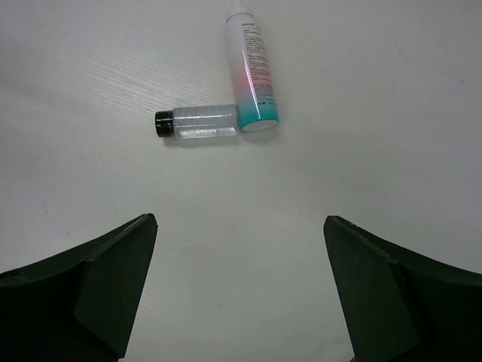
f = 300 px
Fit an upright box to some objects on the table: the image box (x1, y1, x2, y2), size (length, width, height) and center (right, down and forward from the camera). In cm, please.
- clear bottle black cap: [155, 111, 174, 138]; [2.5, 1.9, 3.0]; [-8.4, -6.1, 33.4] cm

